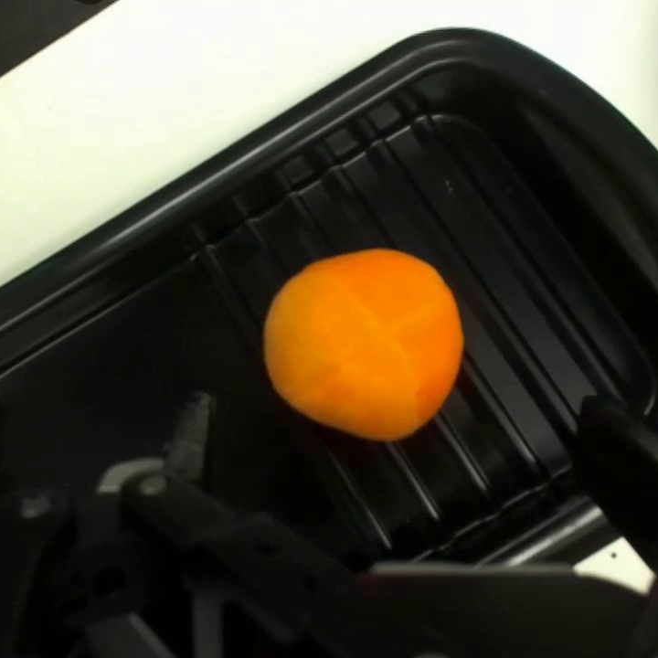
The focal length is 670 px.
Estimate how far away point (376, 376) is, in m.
0.175
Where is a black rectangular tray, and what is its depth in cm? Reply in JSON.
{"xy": [137, 212], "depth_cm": 20.7}
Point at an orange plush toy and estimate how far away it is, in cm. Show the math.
Position in the image: (363, 344)
Endpoints: (269, 307), (458, 370)
Span in the image = √((458 - 269)² + (370 - 307)²) = 199 px
Actual span ≈ 5.6 cm
Distance from the camera = focal length · actual span / span in the image = 670 · 5.6 / 199 = 18.9 cm
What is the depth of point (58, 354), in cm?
22.9
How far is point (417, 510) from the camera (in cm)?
21.0
